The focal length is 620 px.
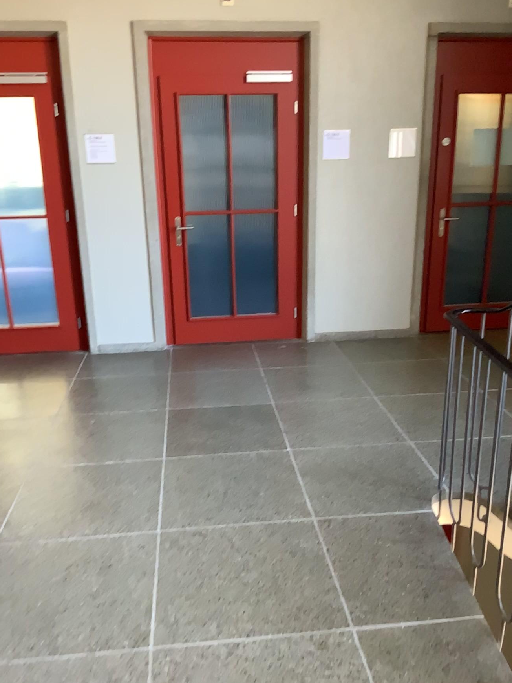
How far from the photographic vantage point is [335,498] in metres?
2.96

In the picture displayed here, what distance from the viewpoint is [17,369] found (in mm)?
4778

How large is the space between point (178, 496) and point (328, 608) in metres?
1.00

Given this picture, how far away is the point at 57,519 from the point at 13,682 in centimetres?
91

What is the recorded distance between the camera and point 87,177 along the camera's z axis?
4784 mm

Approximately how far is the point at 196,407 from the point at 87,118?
236cm

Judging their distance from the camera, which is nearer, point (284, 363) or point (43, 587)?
point (43, 587)

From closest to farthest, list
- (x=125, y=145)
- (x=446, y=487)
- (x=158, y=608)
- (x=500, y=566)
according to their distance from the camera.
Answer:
(x=500, y=566) → (x=158, y=608) → (x=446, y=487) → (x=125, y=145)

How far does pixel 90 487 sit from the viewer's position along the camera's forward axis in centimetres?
309

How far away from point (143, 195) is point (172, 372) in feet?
4.64

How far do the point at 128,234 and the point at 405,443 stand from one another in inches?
105

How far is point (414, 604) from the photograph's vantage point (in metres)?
2.27

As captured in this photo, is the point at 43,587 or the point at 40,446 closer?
the point at 43,587

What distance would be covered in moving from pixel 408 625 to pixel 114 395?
2.62 meters

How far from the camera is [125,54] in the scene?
4593 mm

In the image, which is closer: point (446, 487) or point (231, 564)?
point (231, 564)

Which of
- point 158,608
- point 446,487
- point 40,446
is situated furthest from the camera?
point 40,446

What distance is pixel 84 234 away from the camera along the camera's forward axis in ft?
15.9

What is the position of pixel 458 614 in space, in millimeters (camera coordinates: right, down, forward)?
(721, 969, 2222)

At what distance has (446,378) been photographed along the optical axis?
8.60ft

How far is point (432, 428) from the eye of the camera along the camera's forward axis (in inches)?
144

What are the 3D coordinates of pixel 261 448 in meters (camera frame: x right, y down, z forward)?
(0.03, 0.60, 3.47)

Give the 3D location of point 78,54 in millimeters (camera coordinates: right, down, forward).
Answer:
(-1295, -2098, 4571)
